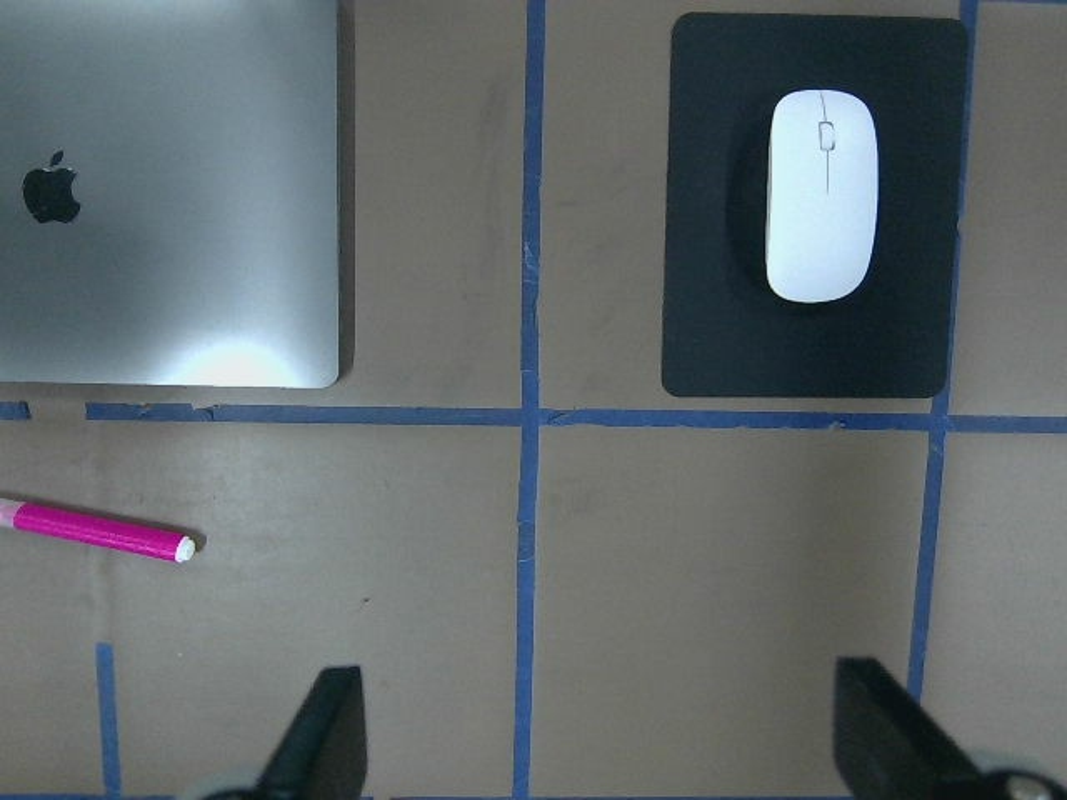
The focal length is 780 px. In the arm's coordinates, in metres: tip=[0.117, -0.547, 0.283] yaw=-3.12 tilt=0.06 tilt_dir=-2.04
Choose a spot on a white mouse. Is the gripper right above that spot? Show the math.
White mouse: at (824, 142)
Spot straight below the gripper: (546, 470)
Offset right in the picture ~ 0.147 m
Offset up in the picture ~ 0.174 m
Picture right, in the arm's axes = (cos(yaw), sin(yaw)) = (cos(-3.12), sin(-3.12)) = (-1.000, -0.022)
Picture up, in the arm's axes = (-sin(yaw), cos(yaw)) = (0.022, -1.000)
Move = offset right * picture right + offset up * picture up = 0.147 * (-1.000, -0.022) + 0.174 * (0.022, -1.000) = (-0.143, -0.177) m
Target = tip + move = (0.117, -0.547) + (-0.143, -0.177) = (-0.026, -0.724) m
Distance to move = sqrt((-0.143)**2 + (-0.177)**2) = 0.228 m
Lined up (within 0.02 m)? 0.228 >= 0.02, so no
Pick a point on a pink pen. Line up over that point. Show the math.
Pink pen: at (30, 517)
Spot straight below the gripper: (546, 470)
Offset right in the picture ~ -0.290 m
Offset up in the picture ~ -0.018 m
Picture right, in the arm's axes = (cos(yaw), sin(yaw)) = (cos(-3.12), sin(-3.12)) = (-1.000, -0.022)
Picture up, in the arm's axes = (-sin(yaw), cos(yaw)) = (0.022, -1.000)
Move = offset right * picture right + offset up * picture up = -0.290 * (-1.000, -0.022) + (-0.018) * (0.022, -1.000) = (0.290, 0.024) m
Target = tip + move = (0.117, -0.547) + (0.290, 0.024) = (0.407, -0.523) m
Distance to move = sqrt(0.290**2 + 0.024**2) = 0.291 m
Already lined up (within 0.02 m)? 0.291 >= 0.02, so no
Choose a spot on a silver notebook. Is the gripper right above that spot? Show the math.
Silver notebook: at (169, 125)
Spot straight below the gripper: (546, 470)
Offset right in the picture ~ -0.197 m
Offset up in the picture ~ 0.193 m
Picture right, in the arm's axes = (cos(yaw), sin(yaw)) = (cos(-3.12), sin(-3.12)) = (-1.000, -0.022)
Picture up, in the arm's axes = (-sin(yaw), cos(yaw)) = (0.022, -1.000)
Move = offset right * picture right + offset up * picture up = -0.197 * (-1.000, -0.022) + 0.193 * (0.022, -1.000) = (0.201, -0.189) m
Target = tip + move = (0.117, -0.547) + (0.201, -0.189) = (0.318, -0.736) m
Distance to move = sqrt(0.201**2 + (-0.189)**2) = 0.276 m
Lined up (within 0.02 m)? 0.276 >= 0.02, so no
